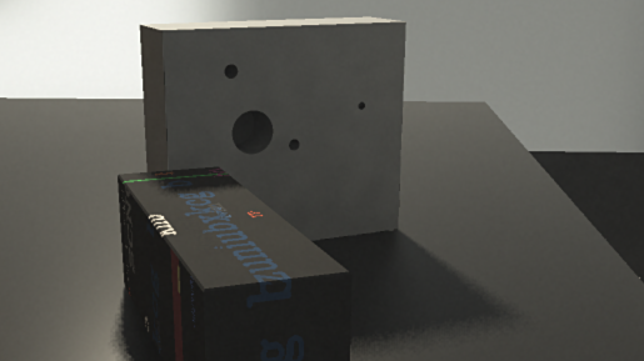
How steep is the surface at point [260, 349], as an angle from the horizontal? Roughly 90 degrees.
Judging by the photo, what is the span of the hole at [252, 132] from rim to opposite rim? Roughly 24 mm.
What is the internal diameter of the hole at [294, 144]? Roughly 7 mm.
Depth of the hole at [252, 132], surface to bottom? Roughly 28 mm.
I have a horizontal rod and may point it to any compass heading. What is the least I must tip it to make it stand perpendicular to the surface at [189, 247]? Roughly 90 degrees.
